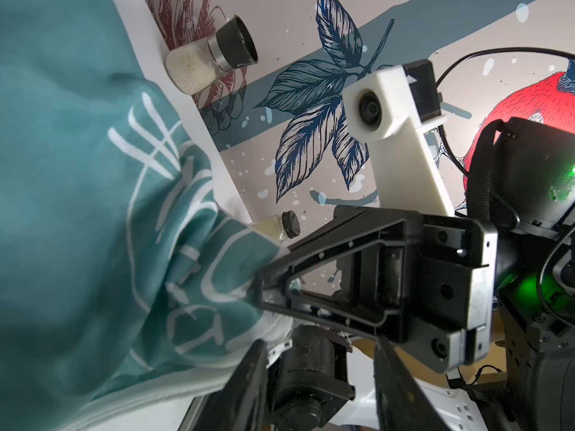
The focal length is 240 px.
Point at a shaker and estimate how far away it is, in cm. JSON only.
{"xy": [198, 67], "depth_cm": 37.7}
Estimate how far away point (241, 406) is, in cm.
6.4
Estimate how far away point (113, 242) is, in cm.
10.2
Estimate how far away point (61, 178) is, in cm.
8.8
